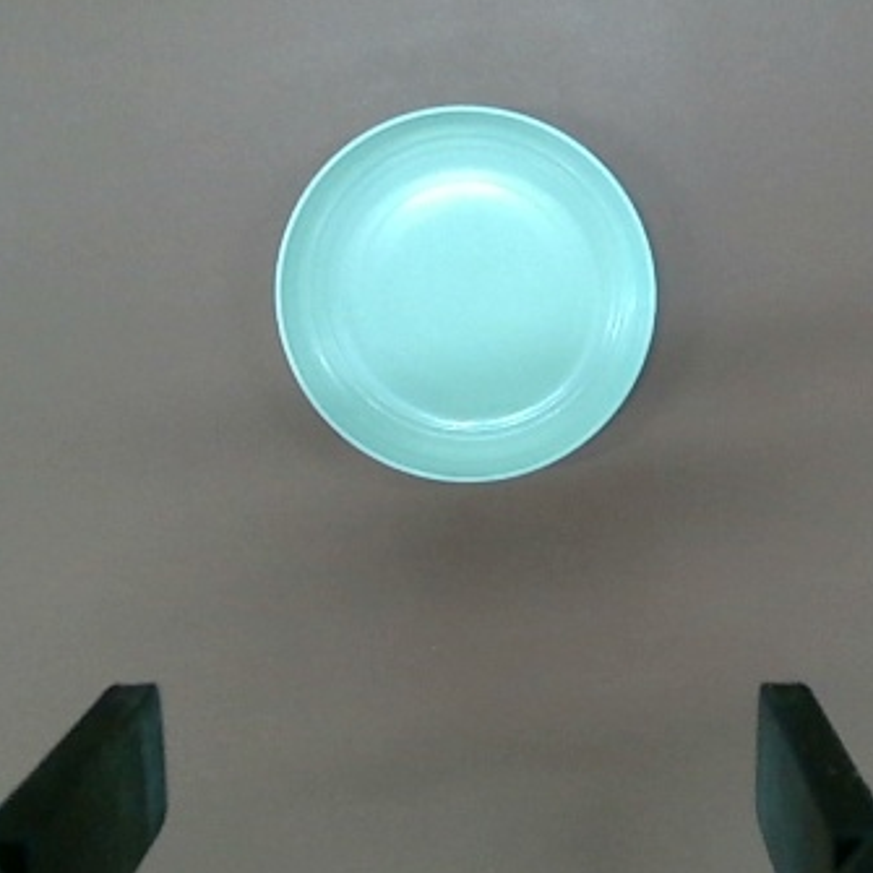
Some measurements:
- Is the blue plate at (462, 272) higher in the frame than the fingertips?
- yes
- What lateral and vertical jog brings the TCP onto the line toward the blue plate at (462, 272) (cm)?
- 2.5 cm left, then 5.6 cm up
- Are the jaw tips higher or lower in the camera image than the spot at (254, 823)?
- higher
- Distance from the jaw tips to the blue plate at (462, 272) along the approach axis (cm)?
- 38.5 cm
